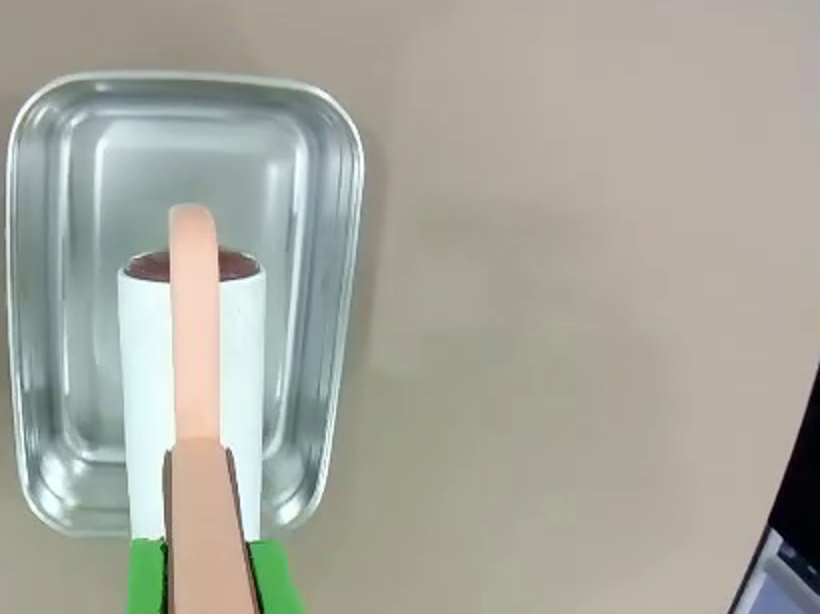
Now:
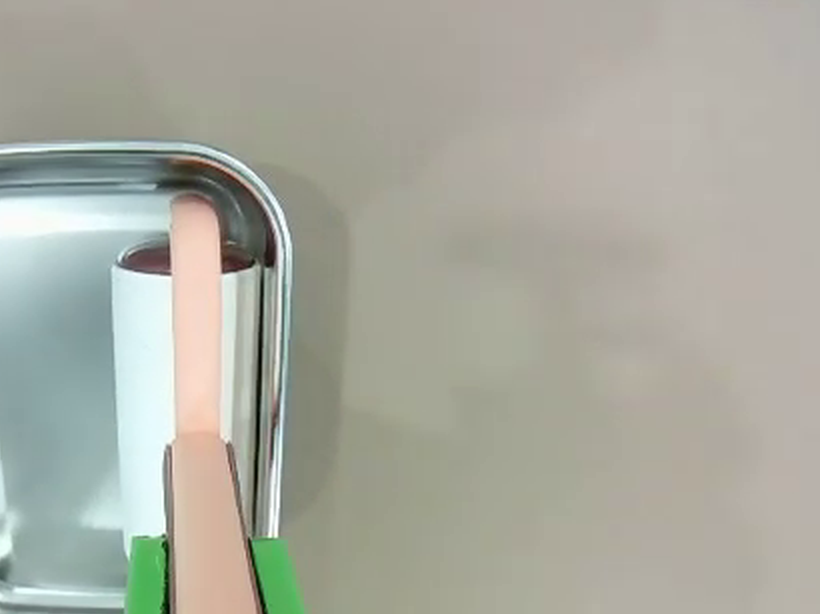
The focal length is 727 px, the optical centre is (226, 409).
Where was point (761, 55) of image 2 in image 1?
[717, 48]
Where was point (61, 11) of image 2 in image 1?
out of view
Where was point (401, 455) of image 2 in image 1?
[424, 344]
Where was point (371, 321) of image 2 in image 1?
[406, 235]
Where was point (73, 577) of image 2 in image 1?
hidden
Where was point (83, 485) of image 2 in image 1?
hidden
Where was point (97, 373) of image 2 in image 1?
hidden
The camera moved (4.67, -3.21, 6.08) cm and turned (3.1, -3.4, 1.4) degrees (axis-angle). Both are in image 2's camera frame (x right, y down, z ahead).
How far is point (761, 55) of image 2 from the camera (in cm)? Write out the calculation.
Same point in image 1: (717, 48)
Lens distortion: too large to triangulate
Estimated depth ≈ 21.1 cm
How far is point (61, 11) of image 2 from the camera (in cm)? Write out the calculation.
Same point in image 1: out of view, so can't triangulate
Estimated depth ≈ 21.0 cm
